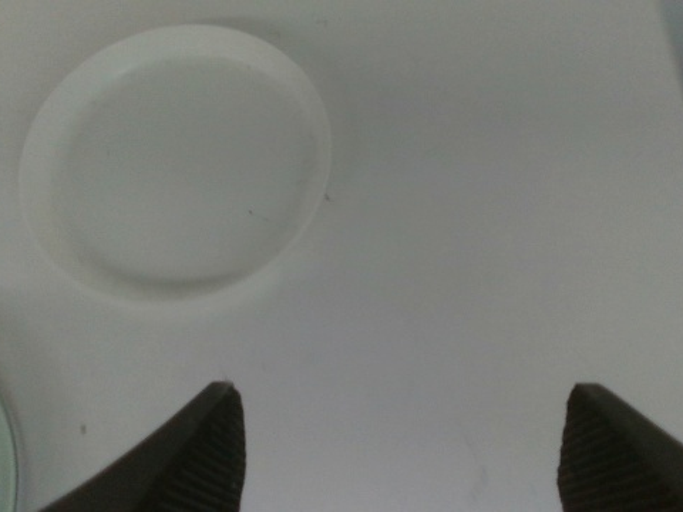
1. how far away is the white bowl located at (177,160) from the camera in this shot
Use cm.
It's 41.1 cm away.
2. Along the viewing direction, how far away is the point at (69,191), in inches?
I'd estimate 16.3 in.
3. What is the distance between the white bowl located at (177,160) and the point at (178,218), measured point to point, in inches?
It's about 1.6 in.
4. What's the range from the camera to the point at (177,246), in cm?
39.3 cm from the camera.
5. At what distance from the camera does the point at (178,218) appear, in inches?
15.7 in or so.
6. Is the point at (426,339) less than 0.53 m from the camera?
Yes.
